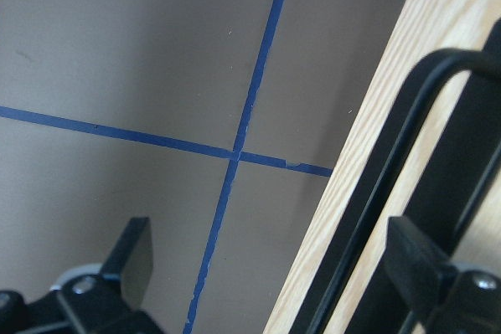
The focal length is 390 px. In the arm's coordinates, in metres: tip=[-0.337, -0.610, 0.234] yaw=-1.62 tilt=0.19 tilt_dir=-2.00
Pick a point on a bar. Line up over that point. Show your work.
Bar: at (384, 183)
Going straight down, the gripper lands at: (214, 107)
Error right in the image ≈ 0.033 m
Error up in the image ≈ 0.028 m, ignoring height (the point only appears below the landing spot because of the viewpoint)
Image right, in the arm's axes = (cos(yaw), sin(yaw)) = (cos(-1.62), sin(-1.62)) = (-0.049, -0.999)
Image up, in the arm's axes = (-sin(yaw), cos(yaw)) = (0.999, -0.049)
Move = error right × image right + error up × image up = 0.033 × (-0.049, -0.999) + 0.028 × (0.999, -0.049) = (0.026, -0.034) m
Target = tip + move = (-0.337, -0.610) + (0.026, -0.034) = (-0.311, -0.644) m
Length of the move = √(0.026² + (-0.034)²) = 0.043 m
Lined up to begin with (within 0.02 m)? 0.043 ≥ 0.02, so no
